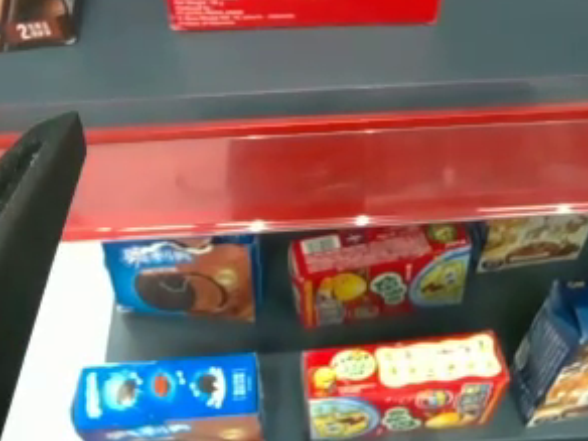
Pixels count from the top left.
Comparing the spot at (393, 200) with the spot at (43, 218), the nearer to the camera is the spot at (43, 218).
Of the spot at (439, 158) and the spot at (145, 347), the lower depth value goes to the spot at (439, 158).
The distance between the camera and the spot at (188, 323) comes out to 55.5 cm.
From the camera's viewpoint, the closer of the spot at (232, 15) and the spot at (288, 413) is the spot at (232, 15).
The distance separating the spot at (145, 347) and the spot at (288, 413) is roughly 13.1 cm.
